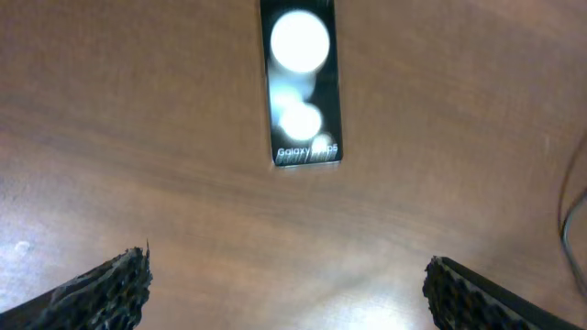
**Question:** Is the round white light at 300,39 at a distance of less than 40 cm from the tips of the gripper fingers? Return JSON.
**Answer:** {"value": true}

